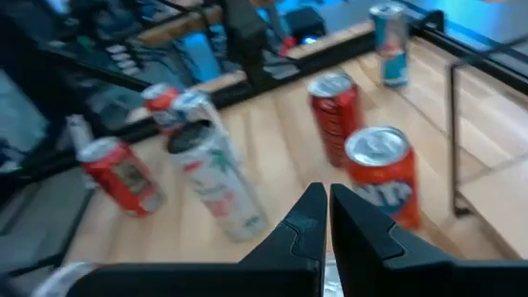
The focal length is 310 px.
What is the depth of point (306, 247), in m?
0.06
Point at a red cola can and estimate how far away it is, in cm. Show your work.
Pixel: (334, 88)
Opposite edges: (331, 72), (344, 162)
Size in the image = sqrt((344 - 331)^2 + (162 - 72)^2) = 91 px
True size ≈ 12.0 cm
Depth = focal length * true size / size in the image = 310 * 12.0 / 91 = 40.9 cm
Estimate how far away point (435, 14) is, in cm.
66.8
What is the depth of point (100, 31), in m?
1.92
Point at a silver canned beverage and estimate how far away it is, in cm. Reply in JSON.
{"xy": [196, 147], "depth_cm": 30.5}
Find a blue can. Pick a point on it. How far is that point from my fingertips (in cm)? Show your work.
Where the fingertips would meet: pixel (334, 199), depth ≈ 10.9 cm
Blue can: pixel (389, 15), depth ≈ 48.2 cm
Ahead = object depth - fingertip depth = 48.2 - 10.9 = 37.3 cm
Right of the fingertips ≈ 12.1 cm
Down from the fingertips ≈ -22.3 cm
Total distance = sqrt(ahead^2 + right^2 + down^2) = sqrt(37.3^2 + 12.1^2 + (-22.3)^2) = 45.1 cm
